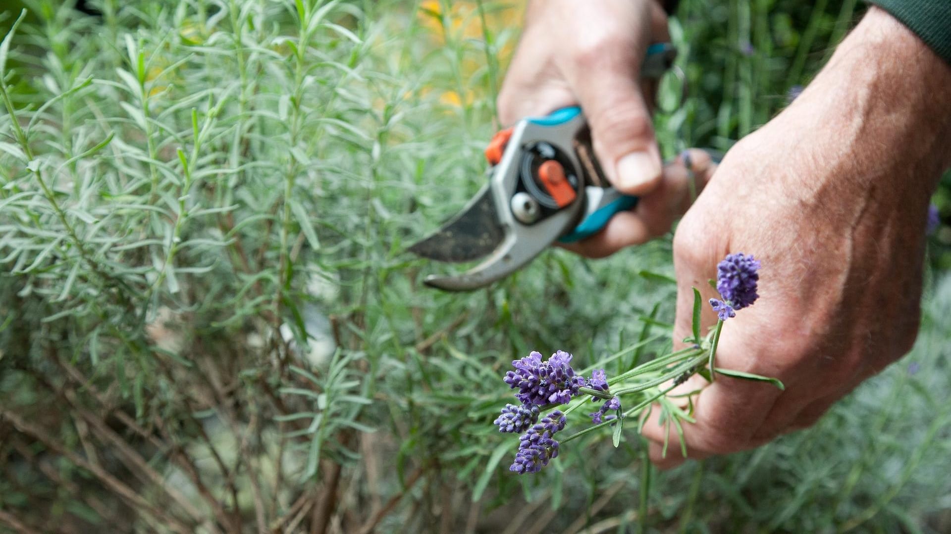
(1) So how far away from us is pixel x=830, y=129 in this picture?
Solution: 21 inches
(2) From this vantage point, how far off is the curved blade @ x=465, y=233?
Solution: 24 inches
(3) How far is the pruning shears @ x=533, y=195 from me, looking through this camera?
Solution: 25 inches
(4) Tell me the distance between the camera and pixel x=532, y=451.
Solution: 17 inches
(5) Please tell me the depth of pixel x=547, y=138 as seen from the camera.
Solution: 26 inches
